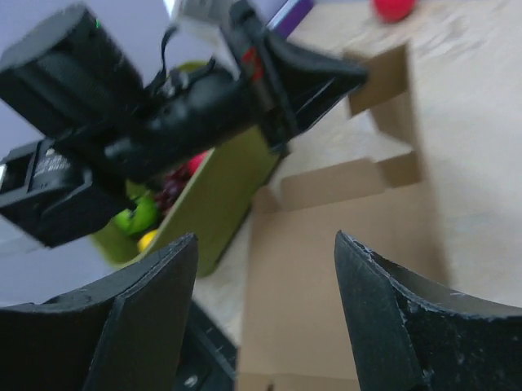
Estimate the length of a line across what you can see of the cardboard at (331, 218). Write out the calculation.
Actual span ≈ 30.0 cm
Edges: (253, 211), (436, 229)
Span in the image = √((436 - 253)² + (229 - 211)²) = 184 px
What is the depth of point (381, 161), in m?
0.478
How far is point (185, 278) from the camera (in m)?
0.128
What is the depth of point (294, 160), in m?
0.597
